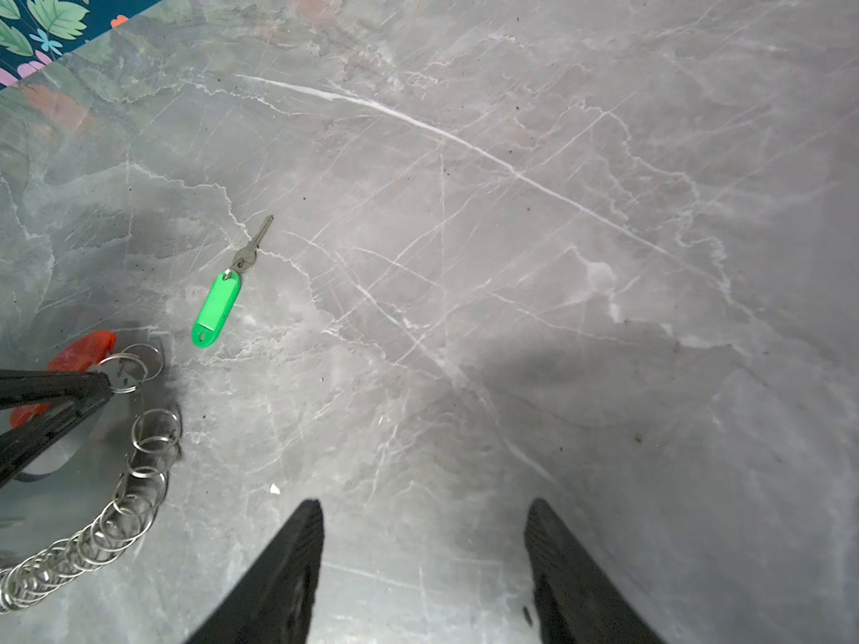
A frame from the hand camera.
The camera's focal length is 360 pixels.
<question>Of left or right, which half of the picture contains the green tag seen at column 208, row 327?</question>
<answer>left</answer>
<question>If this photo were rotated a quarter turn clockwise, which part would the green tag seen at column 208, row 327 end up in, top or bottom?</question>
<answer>top</answer>
